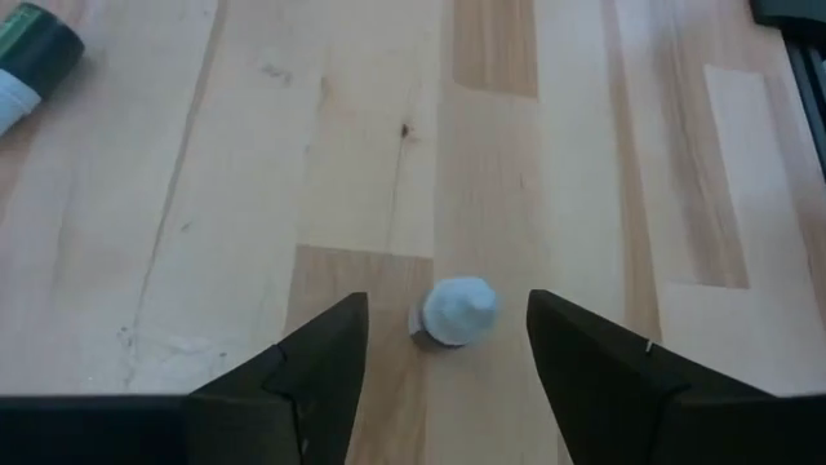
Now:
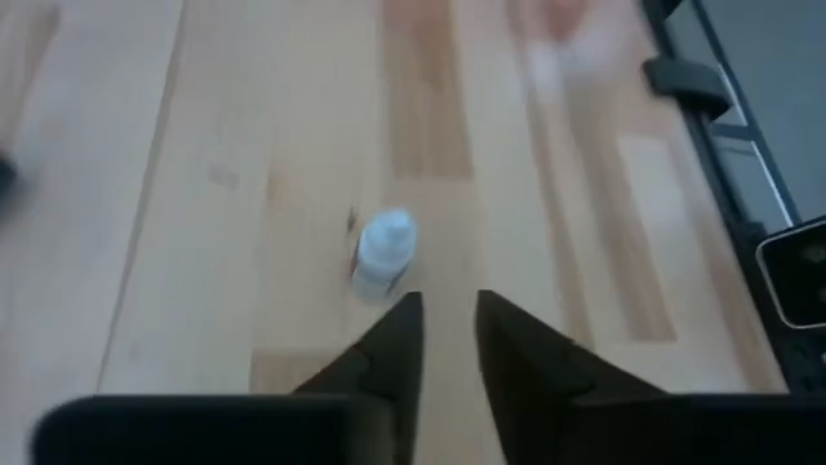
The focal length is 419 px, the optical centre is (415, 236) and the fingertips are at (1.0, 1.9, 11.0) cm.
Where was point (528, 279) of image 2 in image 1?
[588, 209]
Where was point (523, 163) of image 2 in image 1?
[594, 88]
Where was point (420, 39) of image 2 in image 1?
out of view
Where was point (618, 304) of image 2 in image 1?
[687, 245]
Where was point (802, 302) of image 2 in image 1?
out of view
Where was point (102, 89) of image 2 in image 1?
out of view
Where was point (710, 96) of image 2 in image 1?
[820, 27]
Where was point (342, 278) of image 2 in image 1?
[391, 186]
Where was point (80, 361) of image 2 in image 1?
[138, 231]
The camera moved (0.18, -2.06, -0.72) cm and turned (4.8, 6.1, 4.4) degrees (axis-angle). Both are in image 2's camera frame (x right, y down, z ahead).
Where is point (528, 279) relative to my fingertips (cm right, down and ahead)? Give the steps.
Same point in image 1: (588, 209)
Lens distortion: small
Without the rotation = (588, 209) rotated by (-4.8, -6.1, -4.4) degrees = (536, 233)
Parallax in y = 233 − 279 = -46 px
Pixels from centre = 233 − 236 = -3 px
Depth = (focal length × move down − pixels from centre × move ahead) ÷ parallax = (419 × (-2.06) − (-3) × (-0.72)) ÷ (-46) = (-863.14 − 2.16) ÷ (-46) = -865.3 ÷ (-46) = 18.8 cm
Right of the camera = (x − centre x) × depth ÷ focal length = (528 − 415) × 18.8 ÷ 419 = 5.1 cm
Down from the camera = (y − centre y) × depth ÷ focal length = (279 − 236) × 18.8 ÷ 419 = 1.9 cm
Offset = (right, down, depth) − fingertips = (5.1, 1.9, 18.8) − (1.0, 1.9, 11.0) = (4.1, 0.0, 7.8) cm
Between the fingers? no
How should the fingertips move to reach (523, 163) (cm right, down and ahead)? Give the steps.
Same point in image 1: (594, 88)
Lens distortion: small
Without the rotation = (594, 88) rotated by (-4.8, -6.1, -4.4) degrees = (530, 120)
Parallax in y = 120 − 163 = -43 px
Pixels from centre = 120 − 236 = -116 px
Depth = (focal length × move down − pixels from centre × move ahead) ÷ parallax = (419 × (-2.06) − (-116) × (-0.72)) ÷ (-43) = (-863.14 − 83.52) ÷ (-43) = -946.66 ÷ (-43) = 22.0 cm
Right of the camera = (x − centre x) × depth ÷ focal length = (523 − 415) × 22.0 ÷ 419 = 5.7 cm
Down from the camera = (y − centre y) × depth ÷ focal length = (163 − 236) × 22.0 ÷ 419 = -3.8 cm
Offset = (right, down, depth) − fingertips = (5.7, -3.8, 22.0) − (1.0, 1.9, 11.0) = (4.7, -5.7, 11.0) cm
Between the fingers? no
